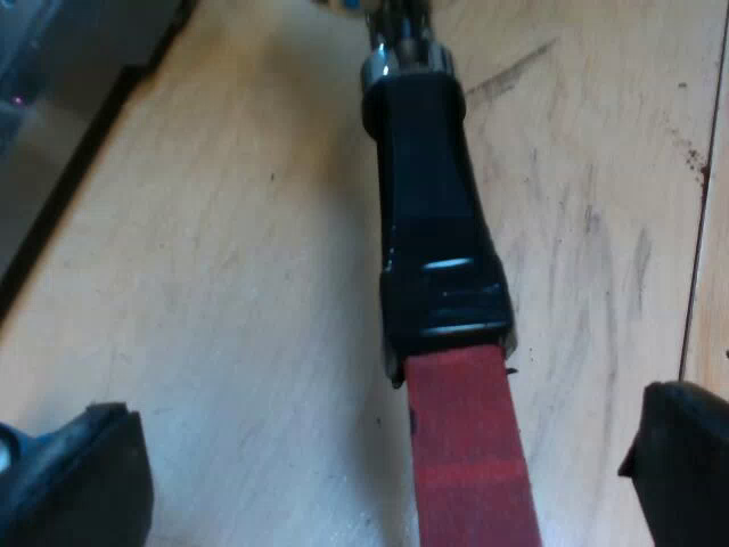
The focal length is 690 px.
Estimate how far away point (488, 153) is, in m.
0.300
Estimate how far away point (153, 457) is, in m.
0.245
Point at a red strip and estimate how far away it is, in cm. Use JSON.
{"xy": [472, 478], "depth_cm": 11.5}
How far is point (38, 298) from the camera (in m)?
0.272
